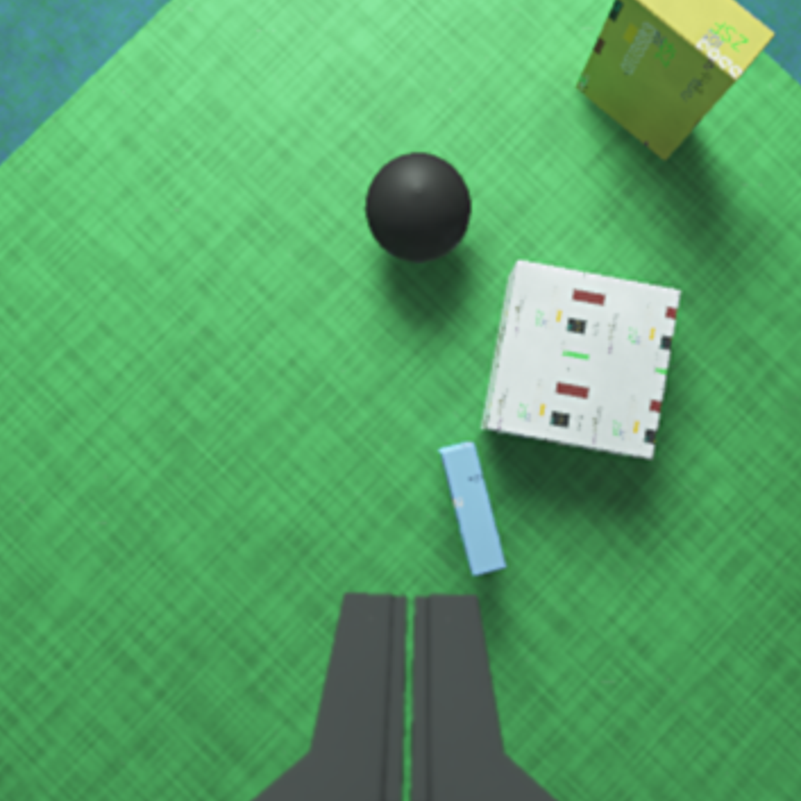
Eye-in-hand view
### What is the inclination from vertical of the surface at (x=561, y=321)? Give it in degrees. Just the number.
90

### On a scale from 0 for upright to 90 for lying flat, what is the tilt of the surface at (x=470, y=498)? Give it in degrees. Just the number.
90

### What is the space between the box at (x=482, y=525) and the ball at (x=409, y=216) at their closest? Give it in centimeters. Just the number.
11.6

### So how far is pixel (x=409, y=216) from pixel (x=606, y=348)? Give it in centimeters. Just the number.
14.1

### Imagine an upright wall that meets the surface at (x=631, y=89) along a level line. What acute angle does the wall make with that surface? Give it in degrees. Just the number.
0

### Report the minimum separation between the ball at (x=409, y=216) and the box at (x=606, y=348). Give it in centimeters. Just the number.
3.7

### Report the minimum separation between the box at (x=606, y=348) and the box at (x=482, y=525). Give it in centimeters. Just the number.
1.3

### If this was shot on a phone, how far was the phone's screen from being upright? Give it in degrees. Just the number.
87

